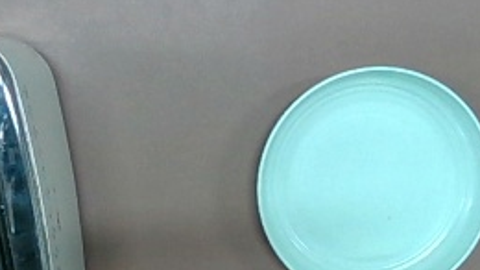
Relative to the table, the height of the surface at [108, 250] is 0.0 cm.
